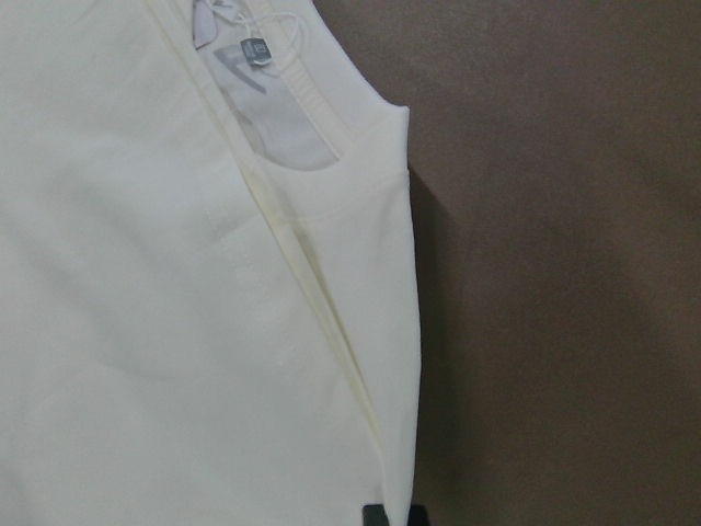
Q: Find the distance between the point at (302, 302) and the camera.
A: roughly 21.9 cm
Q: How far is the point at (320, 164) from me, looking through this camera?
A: roughly 22.4 cm
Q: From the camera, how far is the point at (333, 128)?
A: roughly 22.4 cm
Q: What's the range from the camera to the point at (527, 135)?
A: roughly 19.8 cm
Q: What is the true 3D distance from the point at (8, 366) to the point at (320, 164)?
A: roughly 21.0 cm
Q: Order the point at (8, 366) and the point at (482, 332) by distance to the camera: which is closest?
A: the point at (482, 332)
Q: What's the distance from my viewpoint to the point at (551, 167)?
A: roughly 19.4 cm
